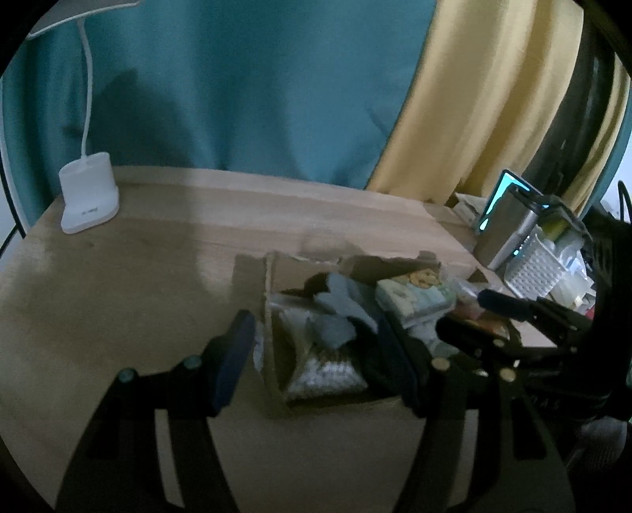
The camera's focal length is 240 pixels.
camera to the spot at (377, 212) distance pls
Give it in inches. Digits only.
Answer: 17.1
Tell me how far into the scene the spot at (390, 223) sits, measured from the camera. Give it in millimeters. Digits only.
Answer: 415
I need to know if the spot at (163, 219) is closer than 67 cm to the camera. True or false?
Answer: True
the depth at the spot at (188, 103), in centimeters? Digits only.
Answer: 29.5
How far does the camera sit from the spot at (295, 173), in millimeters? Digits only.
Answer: 440
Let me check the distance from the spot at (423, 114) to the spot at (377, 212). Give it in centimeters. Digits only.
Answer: 21.1
